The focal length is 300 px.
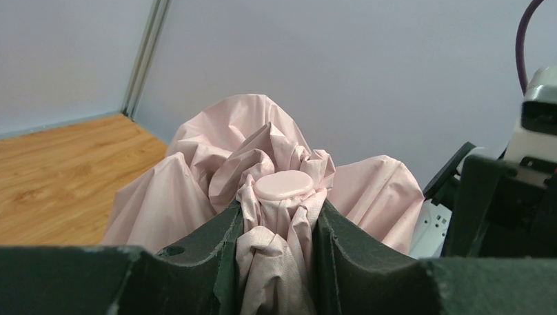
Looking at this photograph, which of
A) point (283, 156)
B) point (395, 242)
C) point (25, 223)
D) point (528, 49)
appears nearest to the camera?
point (283, 156)

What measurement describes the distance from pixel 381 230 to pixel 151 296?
156 mm

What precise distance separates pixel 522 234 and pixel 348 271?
0.663 ft

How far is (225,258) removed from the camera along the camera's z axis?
74 mm

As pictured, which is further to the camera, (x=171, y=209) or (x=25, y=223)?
(x=25, y=223)

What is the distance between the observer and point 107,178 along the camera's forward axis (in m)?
0.627

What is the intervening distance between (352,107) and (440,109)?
0.633ft

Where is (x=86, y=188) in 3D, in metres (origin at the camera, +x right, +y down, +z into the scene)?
(-0.373, 0.060, 0.581)

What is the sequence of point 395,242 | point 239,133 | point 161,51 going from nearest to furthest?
1. point 395,242
2. point 239,133
3. point 161,51

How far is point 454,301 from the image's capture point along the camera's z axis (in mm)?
31

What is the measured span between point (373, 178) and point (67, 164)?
2.117 ft

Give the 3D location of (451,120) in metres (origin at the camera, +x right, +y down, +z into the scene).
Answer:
(0.387, -0.082, 0.657)

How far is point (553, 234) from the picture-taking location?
0.605ft

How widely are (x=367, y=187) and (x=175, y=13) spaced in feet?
2.591

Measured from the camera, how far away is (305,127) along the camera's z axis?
76.7 centimetres

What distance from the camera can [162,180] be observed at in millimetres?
158

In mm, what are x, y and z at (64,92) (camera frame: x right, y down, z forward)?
(-484, -147, 676)

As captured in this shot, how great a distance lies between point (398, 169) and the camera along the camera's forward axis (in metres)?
0.184

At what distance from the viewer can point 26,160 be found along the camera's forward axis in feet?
1.855

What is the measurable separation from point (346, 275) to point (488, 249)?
0.664 ft

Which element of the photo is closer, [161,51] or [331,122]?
[331,122]

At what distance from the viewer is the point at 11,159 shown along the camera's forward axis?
0.552m
